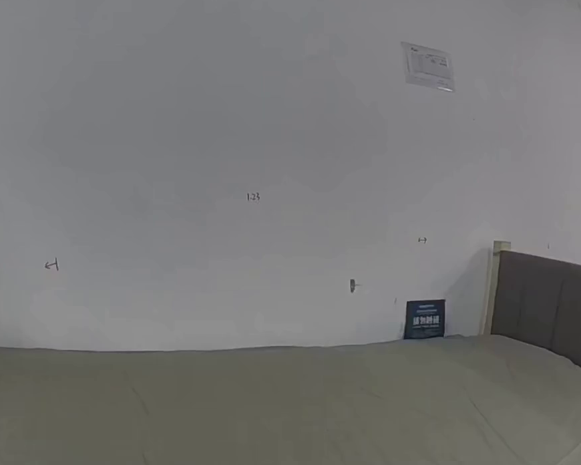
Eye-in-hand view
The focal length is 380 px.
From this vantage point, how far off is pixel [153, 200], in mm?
About 1086 millimetres.

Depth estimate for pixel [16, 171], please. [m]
About 0.970 metres.

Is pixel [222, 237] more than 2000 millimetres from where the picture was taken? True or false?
False.

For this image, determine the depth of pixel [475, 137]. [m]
About 1.367 metres.

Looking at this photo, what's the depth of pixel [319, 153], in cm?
About 121.1 centimetres.

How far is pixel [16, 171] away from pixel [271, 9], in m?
About 0.991 metres.

